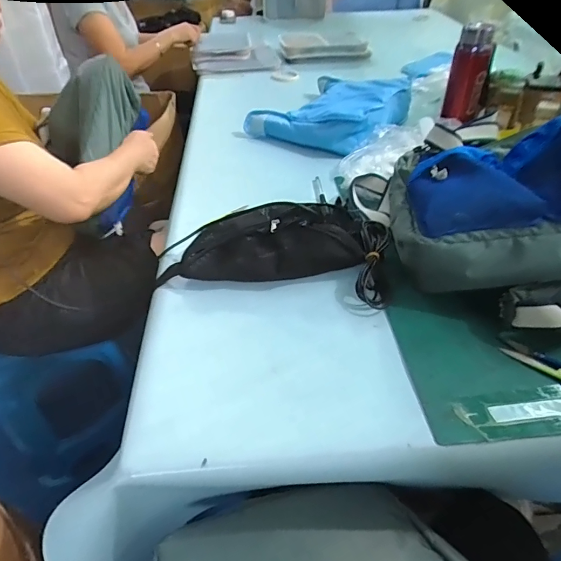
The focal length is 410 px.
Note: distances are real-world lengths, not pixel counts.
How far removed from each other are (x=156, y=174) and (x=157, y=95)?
350 mm

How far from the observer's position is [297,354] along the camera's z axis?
51.4cm

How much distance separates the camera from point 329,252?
0.60 m

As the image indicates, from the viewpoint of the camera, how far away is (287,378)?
49.0 centimetres

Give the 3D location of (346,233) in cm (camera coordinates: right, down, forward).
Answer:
(9.5, -6.8, 59.1)

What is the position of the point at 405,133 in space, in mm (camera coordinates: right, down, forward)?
(287, -336, 933)

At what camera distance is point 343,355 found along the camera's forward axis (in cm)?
51.1

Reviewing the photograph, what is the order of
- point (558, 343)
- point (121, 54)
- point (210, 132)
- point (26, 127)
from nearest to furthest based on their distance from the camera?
point (558, 343)
point (26, 127)
point (210, 132)
point (121, 54)

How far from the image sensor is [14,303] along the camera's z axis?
77.0cm

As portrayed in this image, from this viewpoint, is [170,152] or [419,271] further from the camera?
[170,152]

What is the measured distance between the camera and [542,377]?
48.5 cm

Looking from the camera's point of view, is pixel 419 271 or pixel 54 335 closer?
pixel 419 271

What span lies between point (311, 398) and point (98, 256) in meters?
0.54

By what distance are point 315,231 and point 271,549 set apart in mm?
404

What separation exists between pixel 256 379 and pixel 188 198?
0.47 m

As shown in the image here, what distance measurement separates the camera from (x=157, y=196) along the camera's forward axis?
1.25 meters

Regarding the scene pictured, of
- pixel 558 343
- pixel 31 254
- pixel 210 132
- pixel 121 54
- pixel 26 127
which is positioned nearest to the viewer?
pixel 558 343

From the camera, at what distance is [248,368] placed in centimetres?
49.9

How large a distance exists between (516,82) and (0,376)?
4.193 feet

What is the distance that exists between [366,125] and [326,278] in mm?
453

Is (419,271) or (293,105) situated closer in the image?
(419,271)

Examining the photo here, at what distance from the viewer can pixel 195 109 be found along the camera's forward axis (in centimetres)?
119.2

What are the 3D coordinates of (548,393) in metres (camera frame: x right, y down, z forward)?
(0.307, 0.129, 0.467)
